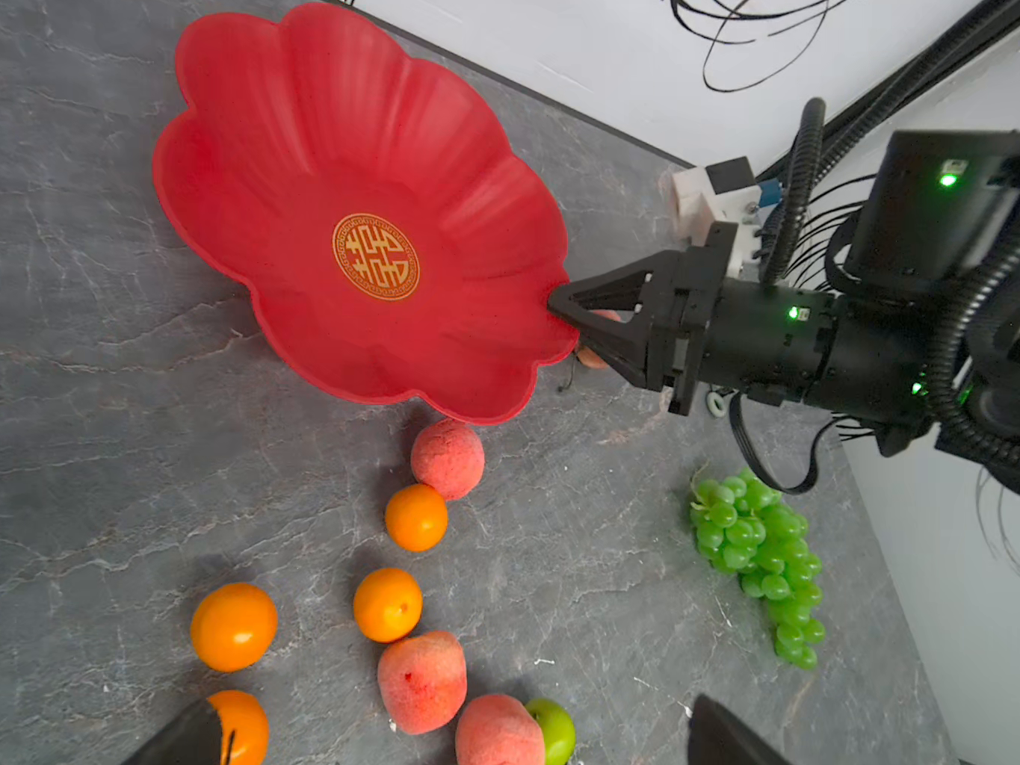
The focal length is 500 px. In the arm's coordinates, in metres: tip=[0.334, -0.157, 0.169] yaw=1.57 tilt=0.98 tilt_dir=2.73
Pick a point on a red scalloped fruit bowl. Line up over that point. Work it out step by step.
Red scalloped fruit bowl: at (289, 158)
Where the gripper would land: (267, 683)
Error right in the image: about -0.029 m, ignoring height (the point only appears right of the landing spot because of the viewpoint)
Error up in the image: about 0.269 m
Image right, in the arm's axes = (cos(yaw), sin(yaw)) = (cos(1.57), sin(1.57)) = (0.001, 1.000)
Image up, in the arm's axes = (-sin(yaw), cos(yaw)) = (-1.000, 0.001)
Move = error right * image right + error up * image up = -0.029 * (0.001, 1.000) + 0.269 * (-1.000, 0.001) = (-0.269, -0.029) m
New position = tip + move = (0.334, -0.157) + (-0.269, -0.029) = (0.065, -0.186) m
Distance to move = sqrt((-0.269)^2 + (-0.029)^2) = 0.271 m
Already lined up (within 0.02 m)? 0.271 >= 0.02, so no
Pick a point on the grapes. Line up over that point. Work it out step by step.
Grapes: at (752, 555)
Where the gripper would land: (267, 683)
Error right in the image: about 0.359 m
Error up in the image: about 0.081 m
Image right, in the arm's axes = (cos(yaw), sin(yaw)) = (cos(1.57), sin(1.57)) = (0.001, 1.000)
Image up, in the arm's axes = (-sin(yaw), cos(yaw)) = (-1.000, 0.001)
Move = error right * image right + error up * image up = 0.359 * (0.001, 1.000) + 0.081 * (-1.000, 0.001) = (-0.081, 0.359) m
New position = tip + move = (0.334, -0.157) + (-0.081, 0.359) = (0.253, 0.202) m
Distance to move = sqrt((-0.081)^2 + 0.359^2) = 0.368 m
Already lined up (within 0.02 m)? 0.368 >= 0.02, so no
